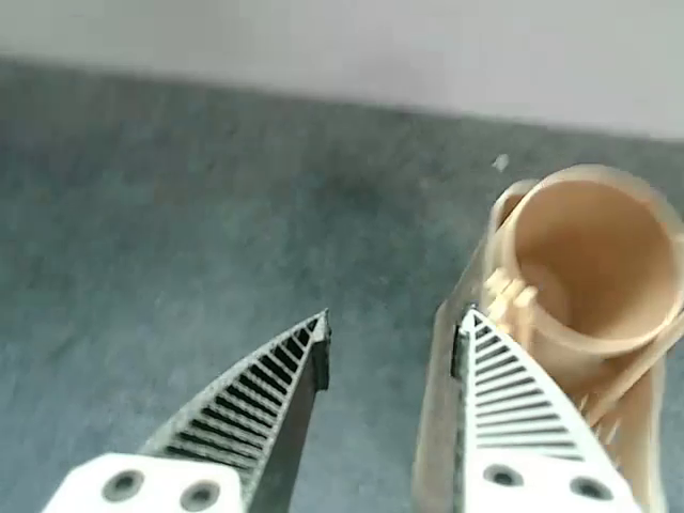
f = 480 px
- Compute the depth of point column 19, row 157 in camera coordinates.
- I'd estimate 42.9 cm.
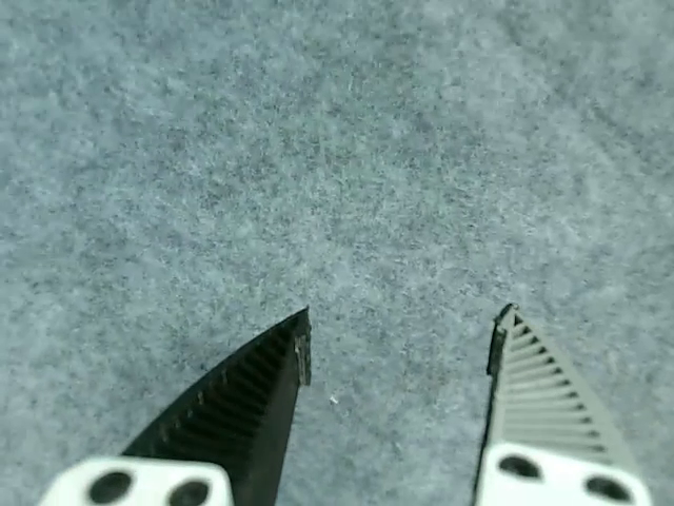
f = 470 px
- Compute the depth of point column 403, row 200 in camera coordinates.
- I'd estimate 14.5 cm.
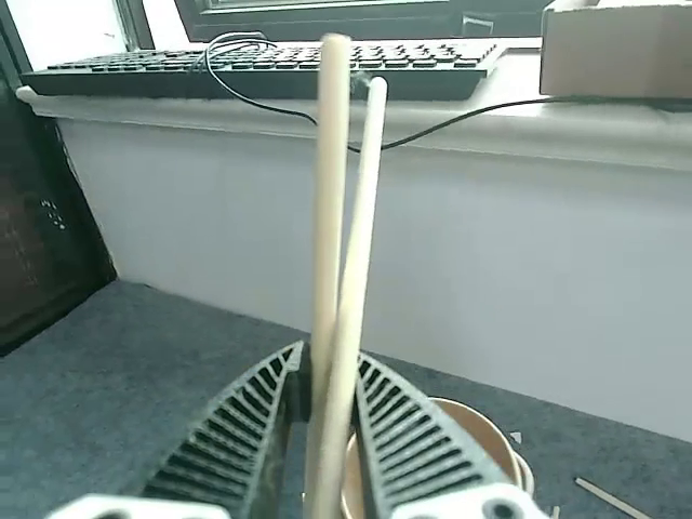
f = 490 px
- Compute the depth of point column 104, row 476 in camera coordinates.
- I'd estimate 42.2 cm.
